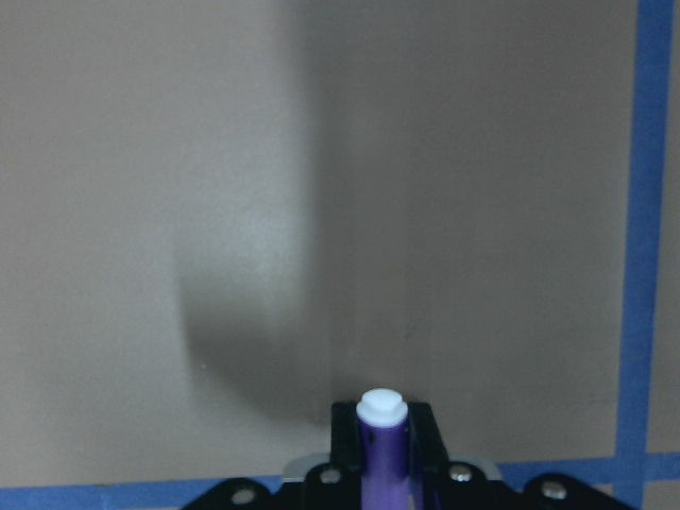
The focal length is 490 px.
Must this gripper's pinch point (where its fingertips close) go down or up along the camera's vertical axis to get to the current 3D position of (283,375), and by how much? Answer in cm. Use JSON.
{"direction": "up", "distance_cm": 2.0}

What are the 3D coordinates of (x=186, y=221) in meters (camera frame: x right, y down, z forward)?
(-0.046, -0.010, 0.144)

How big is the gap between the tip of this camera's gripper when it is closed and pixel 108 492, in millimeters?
92

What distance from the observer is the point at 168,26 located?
133 mm

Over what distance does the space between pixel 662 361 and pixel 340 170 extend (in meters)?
0.117

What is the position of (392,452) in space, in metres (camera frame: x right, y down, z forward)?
(0.013, 0.051, 0.129)

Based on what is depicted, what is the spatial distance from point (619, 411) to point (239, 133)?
0.146 metres

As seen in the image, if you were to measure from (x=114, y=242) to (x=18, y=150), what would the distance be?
3.6 centimetres

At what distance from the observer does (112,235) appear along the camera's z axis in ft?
0.474

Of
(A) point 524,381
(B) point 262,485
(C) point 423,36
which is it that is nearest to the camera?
(B) point 262,485

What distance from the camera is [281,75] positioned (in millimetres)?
136

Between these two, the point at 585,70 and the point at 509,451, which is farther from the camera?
the point at 509,451

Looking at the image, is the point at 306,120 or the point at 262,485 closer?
the point at 262,485

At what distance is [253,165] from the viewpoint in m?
0.141

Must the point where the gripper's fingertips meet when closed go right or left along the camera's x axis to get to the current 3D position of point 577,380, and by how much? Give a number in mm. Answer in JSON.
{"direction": "right", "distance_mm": 61}

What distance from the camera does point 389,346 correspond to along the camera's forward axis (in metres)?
0.152

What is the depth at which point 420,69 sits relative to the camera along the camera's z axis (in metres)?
0.136

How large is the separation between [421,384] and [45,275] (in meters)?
0.119

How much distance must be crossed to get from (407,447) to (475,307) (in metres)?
0.046

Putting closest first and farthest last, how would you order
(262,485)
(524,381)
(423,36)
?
1. (262,485)
2. (423,36)
3. (524,381)

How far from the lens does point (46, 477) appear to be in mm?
160

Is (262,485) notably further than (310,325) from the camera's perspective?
No

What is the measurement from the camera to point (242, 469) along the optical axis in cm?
16.0

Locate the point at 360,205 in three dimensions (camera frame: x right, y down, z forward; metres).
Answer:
(0.005, -0.015, 0.143)

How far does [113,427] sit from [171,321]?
41 millimetres

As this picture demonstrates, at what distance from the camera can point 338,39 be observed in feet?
0.440

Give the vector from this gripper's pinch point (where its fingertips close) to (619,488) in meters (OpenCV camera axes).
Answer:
(0.080, 0.019, 0.003)
